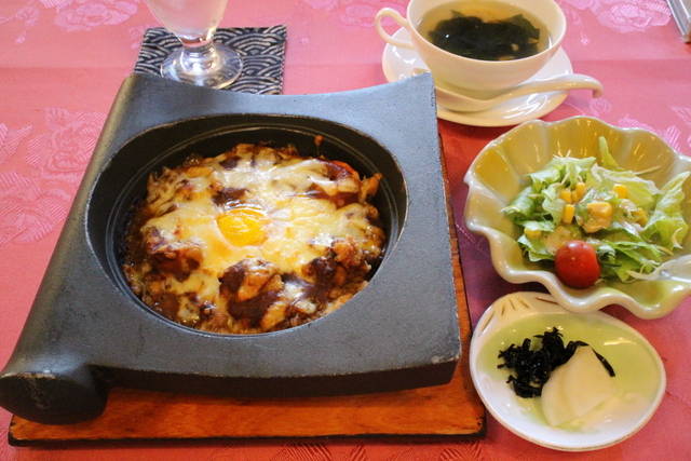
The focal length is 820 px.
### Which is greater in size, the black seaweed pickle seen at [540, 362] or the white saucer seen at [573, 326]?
white saucer

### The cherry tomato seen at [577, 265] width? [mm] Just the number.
26

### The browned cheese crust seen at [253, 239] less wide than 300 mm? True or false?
True

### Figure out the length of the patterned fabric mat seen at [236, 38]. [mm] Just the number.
109

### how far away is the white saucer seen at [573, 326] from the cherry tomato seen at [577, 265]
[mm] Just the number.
33

